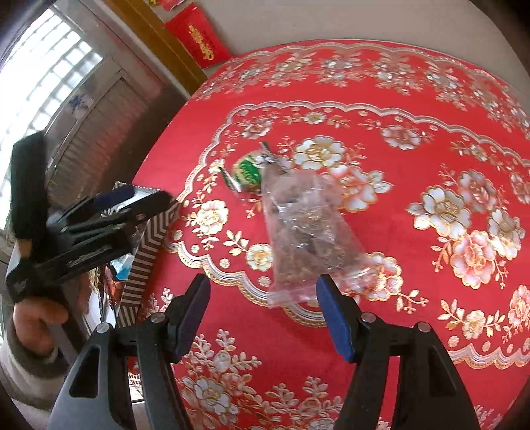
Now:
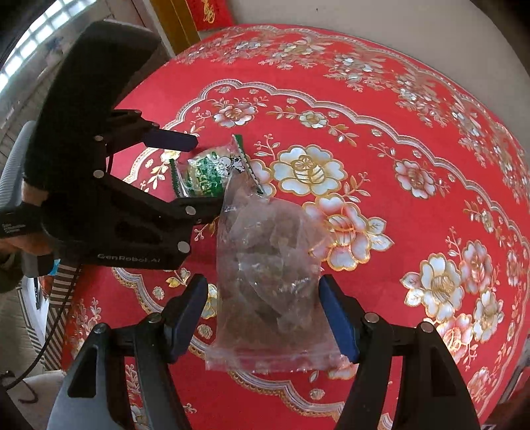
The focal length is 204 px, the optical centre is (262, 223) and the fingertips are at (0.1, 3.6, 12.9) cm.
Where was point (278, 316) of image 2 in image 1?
[316, 245]
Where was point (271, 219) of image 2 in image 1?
[296, 184]
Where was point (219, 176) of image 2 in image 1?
[257, 169]
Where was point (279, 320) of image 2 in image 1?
[318, 247]
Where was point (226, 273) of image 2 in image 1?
[272, 230]
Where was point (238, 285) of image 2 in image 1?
[283, 233]
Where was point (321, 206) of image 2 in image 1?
[333, 173]
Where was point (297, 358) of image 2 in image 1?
[338, 283]
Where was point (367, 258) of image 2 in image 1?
[374, 200]
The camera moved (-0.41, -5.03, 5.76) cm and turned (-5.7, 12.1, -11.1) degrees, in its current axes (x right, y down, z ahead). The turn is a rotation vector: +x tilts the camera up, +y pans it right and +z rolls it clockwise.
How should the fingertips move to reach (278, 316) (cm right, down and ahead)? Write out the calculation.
In image 1: (316, 245)
Lens distortion: too large to triangulate
Depth by eye ≈ 11.1 cm
Right of the camera ≈ 0.9 cm
Down from the camera ≈ 5.5 cm
From the fingertips = (right, down, depth) − fingertips = (0.9, 5.5, 11.1) − (0.1, 3.6, 12.9) = (0.8, 1.9, -1.8) cm
Between the fingers? maybe
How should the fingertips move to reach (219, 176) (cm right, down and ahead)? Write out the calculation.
In image 1: (257, 169)
Lens distortion: small
Without the rotation = (257, 169) rotated by (5.7, -12.1, 11.1) degrees = (226, 141)
Shift in y = 141 − 176 = -35 px
Pixels from centre = 141 − 223 = -82 px
Depth = (focal length × move down − pixels from centre × move ahead) ÷ shift = (204 × (-5.03) − (-82) × 5.76) ÷ (-35) = (-1026.12 − (-472.32)) ÷ (-35) = -553.8 ÷ (-35) = 15.8 cm
Right of the camera ≈ -3.5 cm
Down from the camera ≈ -3.8 cm
From the fingertips = (right, down, depth) − fingertips = (-3.5, -3.8, 15.8) − (0.1, 3.6, 12.9) = (-3.6, -7.4, 2.9) cm
Between the fingers? no
